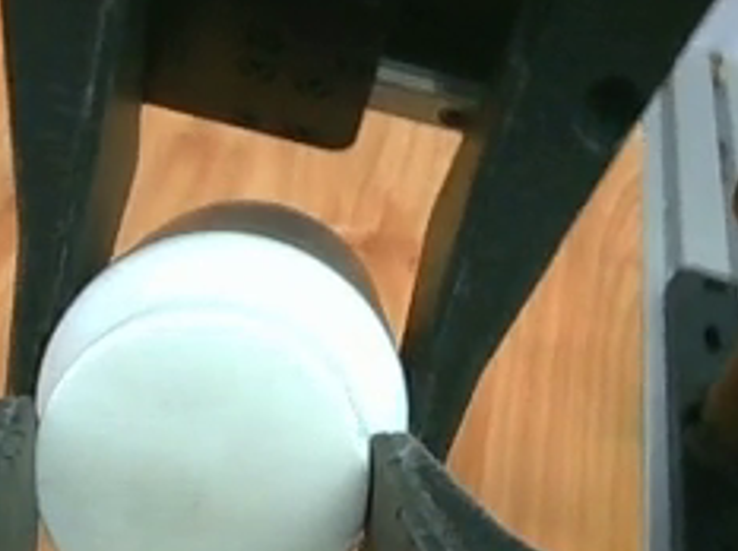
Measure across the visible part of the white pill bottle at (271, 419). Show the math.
Real span ≈ 4.6 cm
Endpoints: (39, 419), (407, 419)
Apparent span = 407 - 39 = 368 px
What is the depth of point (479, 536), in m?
0.106
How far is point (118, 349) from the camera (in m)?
0.139
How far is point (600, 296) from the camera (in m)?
0.516
